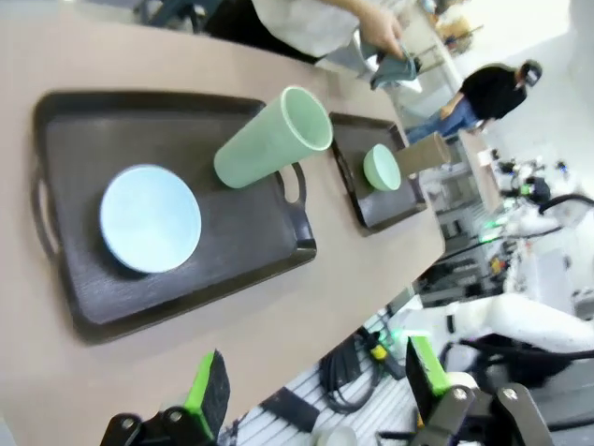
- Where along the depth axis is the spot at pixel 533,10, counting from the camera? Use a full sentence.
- The distance between the lens and the spot at pixel 533,10 is 2.59 m.
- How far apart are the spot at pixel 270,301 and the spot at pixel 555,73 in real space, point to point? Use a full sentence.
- The distance separating the spot at pixel 270,301 and the spot at pixel 555,73 is roughly 4.20 m.
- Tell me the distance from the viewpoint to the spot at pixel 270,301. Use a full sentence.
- Relative to the camera, the spot at pixel 270,301 sits at a depth of 0.55 m.
